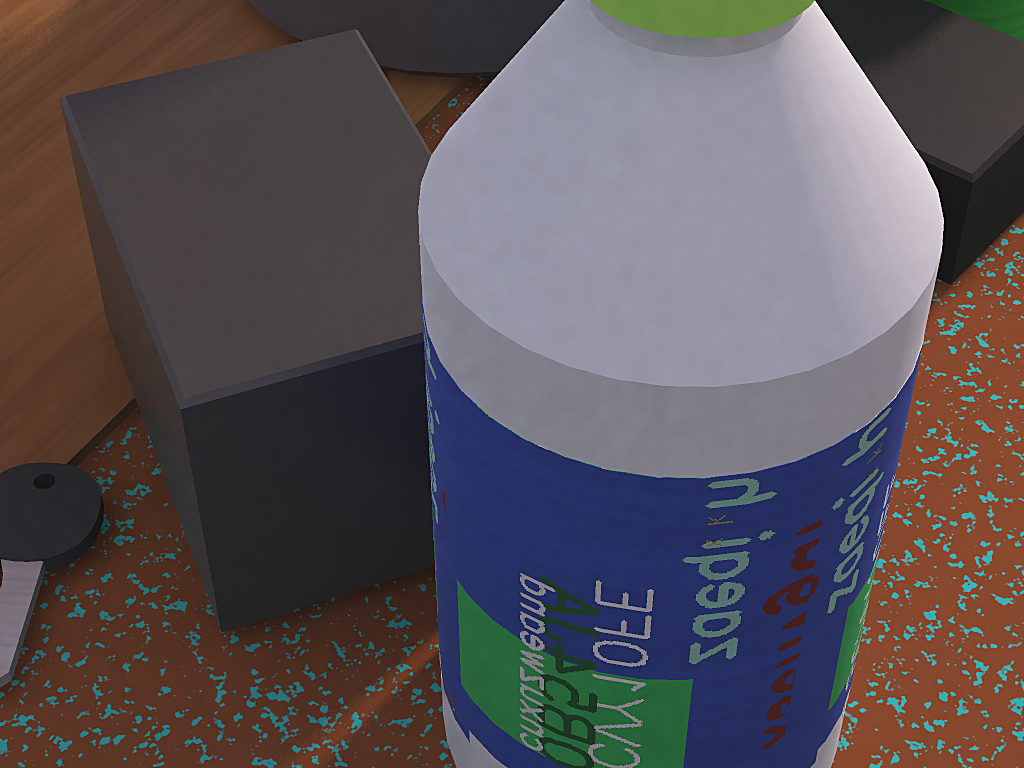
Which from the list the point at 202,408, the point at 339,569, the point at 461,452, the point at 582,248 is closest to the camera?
the point at 582,248

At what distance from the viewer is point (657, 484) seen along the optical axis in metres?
0.235

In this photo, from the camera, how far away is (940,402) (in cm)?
37.6

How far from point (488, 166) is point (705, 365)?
0.121 ft

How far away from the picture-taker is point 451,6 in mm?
430

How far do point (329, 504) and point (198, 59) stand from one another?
0.172 metres

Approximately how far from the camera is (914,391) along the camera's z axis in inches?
14.91

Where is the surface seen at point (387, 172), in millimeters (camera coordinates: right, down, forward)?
(-22, -37, 331)

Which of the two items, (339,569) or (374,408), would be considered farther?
(339,569)

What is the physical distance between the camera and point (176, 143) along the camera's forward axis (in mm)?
336

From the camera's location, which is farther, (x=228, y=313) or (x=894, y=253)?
(x=228, y=313)

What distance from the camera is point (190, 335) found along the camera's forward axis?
0.990 ft

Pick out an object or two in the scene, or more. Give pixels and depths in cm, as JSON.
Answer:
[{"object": "key", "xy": [39, 540], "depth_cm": 34.3}]

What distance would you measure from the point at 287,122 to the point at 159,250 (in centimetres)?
4.0

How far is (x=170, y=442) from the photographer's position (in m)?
0.324

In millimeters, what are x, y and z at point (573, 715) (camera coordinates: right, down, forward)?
(9, 48, 274)

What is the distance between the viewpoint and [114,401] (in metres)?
0.373

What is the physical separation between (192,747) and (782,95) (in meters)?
0.163
